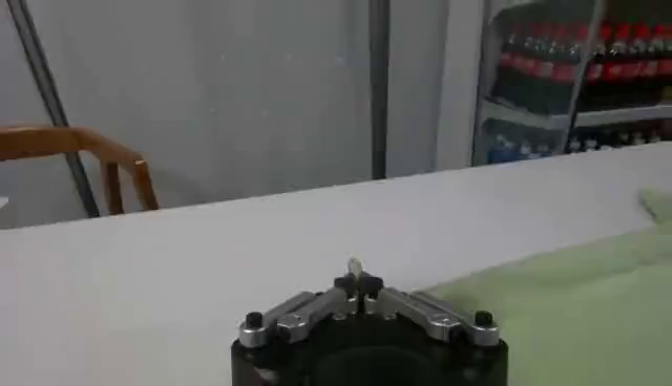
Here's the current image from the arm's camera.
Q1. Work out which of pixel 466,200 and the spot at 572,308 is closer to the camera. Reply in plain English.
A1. Of pixel 466,200 and the spot at 572,308, nearest the camera position is the spot at 572,308.

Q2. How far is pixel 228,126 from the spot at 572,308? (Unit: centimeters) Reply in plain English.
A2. Between pixel 228,126 and the spot at 572,308, the distance is 134.3 cm.

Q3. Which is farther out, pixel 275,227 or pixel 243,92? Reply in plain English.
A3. Of the pair pixel 275,227 and pixel 243,92, the one farther out is pixel 243,92.

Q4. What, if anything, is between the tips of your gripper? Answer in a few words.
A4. Possibly a small pale object; it's unclear

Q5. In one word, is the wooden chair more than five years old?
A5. Unknown

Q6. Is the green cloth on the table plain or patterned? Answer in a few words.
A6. Plain, with no visible pattern

